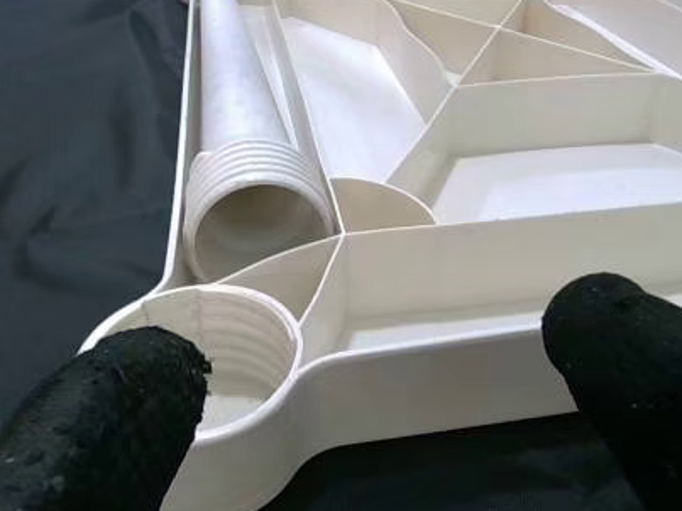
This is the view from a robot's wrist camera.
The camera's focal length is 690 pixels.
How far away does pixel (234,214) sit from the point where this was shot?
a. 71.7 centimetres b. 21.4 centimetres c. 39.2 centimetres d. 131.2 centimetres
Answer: b
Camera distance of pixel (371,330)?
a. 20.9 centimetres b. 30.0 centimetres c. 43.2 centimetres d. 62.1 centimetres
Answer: a
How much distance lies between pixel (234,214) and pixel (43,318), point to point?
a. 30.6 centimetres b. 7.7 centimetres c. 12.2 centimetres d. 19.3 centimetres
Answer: b
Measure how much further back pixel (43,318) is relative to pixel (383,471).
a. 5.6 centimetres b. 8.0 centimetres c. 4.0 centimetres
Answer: a
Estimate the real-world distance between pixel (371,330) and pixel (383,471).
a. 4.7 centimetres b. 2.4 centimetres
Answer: a
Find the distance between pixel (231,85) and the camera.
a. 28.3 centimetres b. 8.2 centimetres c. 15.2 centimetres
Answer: a
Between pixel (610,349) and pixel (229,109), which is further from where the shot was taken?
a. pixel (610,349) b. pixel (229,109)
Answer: b
